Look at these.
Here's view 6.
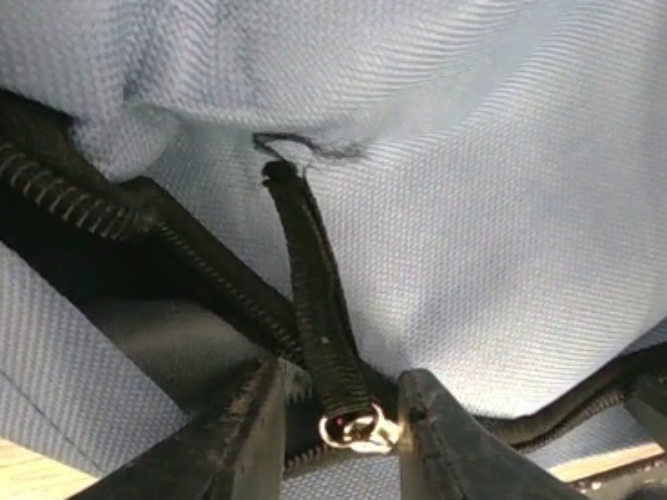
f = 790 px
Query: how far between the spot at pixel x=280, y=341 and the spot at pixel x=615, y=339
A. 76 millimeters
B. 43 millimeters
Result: A.
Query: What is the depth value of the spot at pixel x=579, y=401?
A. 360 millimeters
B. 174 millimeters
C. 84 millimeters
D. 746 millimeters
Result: B.
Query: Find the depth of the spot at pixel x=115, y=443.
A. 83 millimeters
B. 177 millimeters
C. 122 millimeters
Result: C.
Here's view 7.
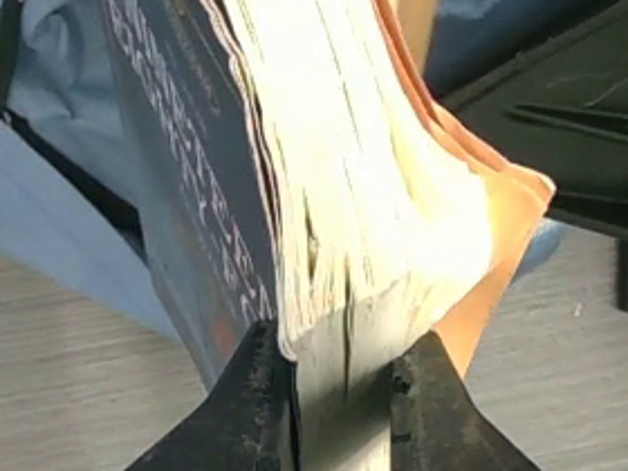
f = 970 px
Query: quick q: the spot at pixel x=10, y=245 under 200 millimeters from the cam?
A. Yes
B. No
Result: B.
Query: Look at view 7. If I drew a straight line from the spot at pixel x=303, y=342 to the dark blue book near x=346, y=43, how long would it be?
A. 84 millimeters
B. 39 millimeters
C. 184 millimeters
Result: B.
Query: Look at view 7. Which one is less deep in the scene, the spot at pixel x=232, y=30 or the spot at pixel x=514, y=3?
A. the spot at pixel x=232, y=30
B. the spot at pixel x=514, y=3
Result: A.
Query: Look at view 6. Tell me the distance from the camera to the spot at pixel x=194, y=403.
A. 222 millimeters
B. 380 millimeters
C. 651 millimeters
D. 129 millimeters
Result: D.
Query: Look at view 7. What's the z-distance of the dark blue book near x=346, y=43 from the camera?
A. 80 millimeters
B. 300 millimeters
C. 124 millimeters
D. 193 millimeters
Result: C.
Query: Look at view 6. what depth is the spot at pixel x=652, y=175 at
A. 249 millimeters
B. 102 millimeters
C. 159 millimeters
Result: C.
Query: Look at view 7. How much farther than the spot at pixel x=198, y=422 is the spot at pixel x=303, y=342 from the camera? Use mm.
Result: 23 millimeters
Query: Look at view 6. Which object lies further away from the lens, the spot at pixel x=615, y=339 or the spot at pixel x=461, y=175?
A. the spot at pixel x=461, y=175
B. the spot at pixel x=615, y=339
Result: B.
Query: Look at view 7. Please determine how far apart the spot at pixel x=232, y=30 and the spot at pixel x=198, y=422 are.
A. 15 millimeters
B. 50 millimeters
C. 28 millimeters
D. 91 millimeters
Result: B.
